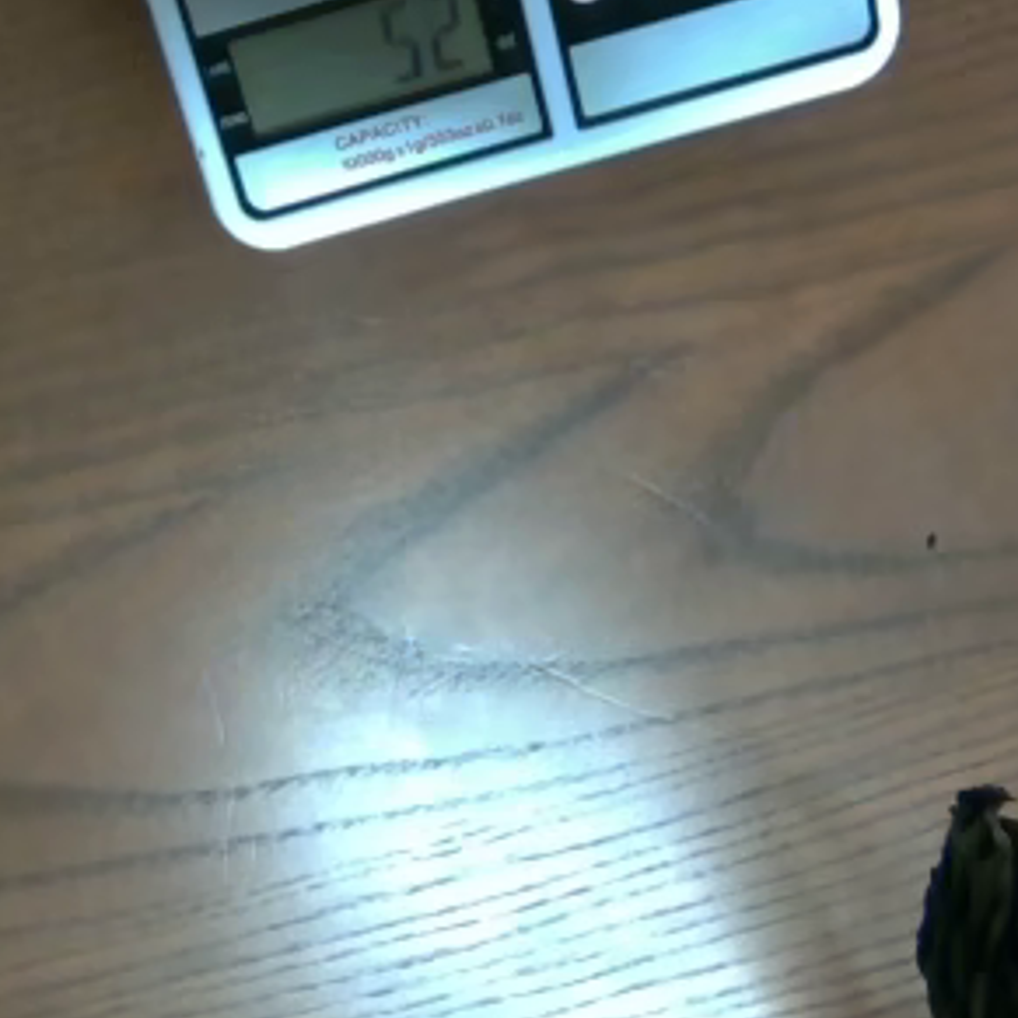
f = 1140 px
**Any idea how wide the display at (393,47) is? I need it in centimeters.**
2cm

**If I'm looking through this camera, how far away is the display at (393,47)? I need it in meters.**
0.23m

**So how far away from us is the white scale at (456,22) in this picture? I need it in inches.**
9in

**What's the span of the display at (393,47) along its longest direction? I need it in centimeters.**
5cm

